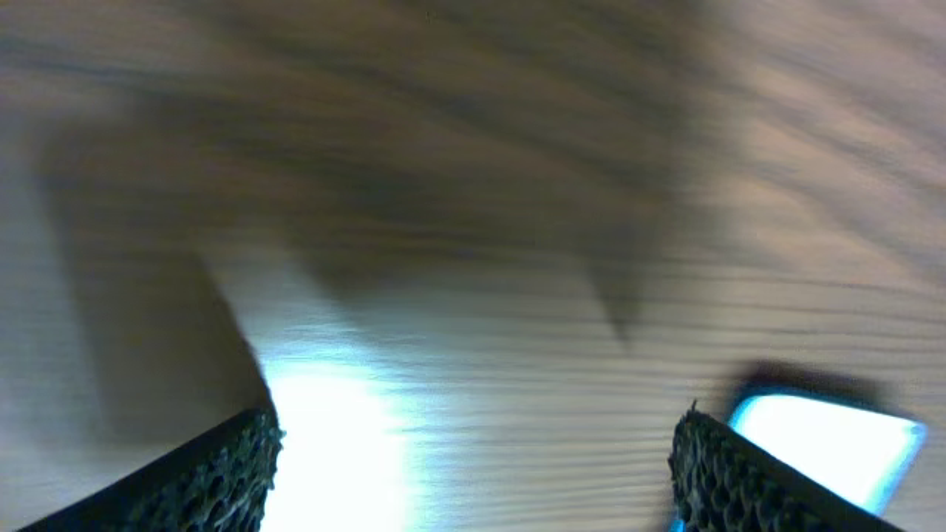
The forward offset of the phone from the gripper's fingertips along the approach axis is 3.9cm.
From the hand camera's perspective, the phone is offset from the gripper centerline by 4.4cm down.
